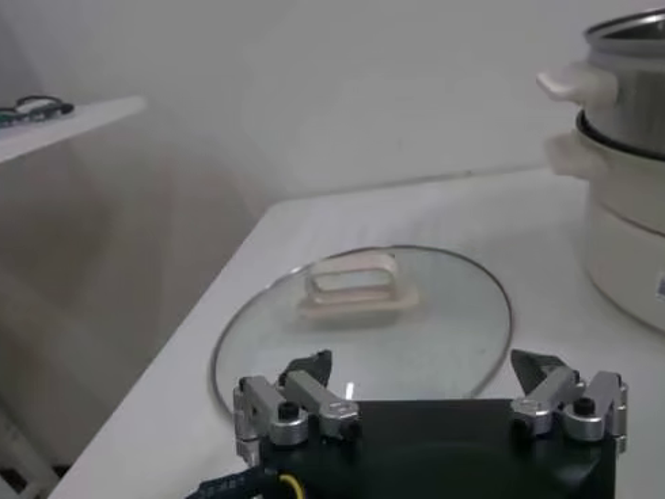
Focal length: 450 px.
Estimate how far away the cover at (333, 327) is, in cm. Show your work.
Real size ~ 29.0 cm
Edge pixels: (220, 335), (512, 316)
Apparent size = sqrt((512 - 220)**2 + (335 - 316)**2) = 293 px
Distance = focal length * real size / apparent size = 450 * 29.0 / 293 = 44.5 cm
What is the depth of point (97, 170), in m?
0.767
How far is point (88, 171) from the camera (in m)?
0.769
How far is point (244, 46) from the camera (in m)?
0.655
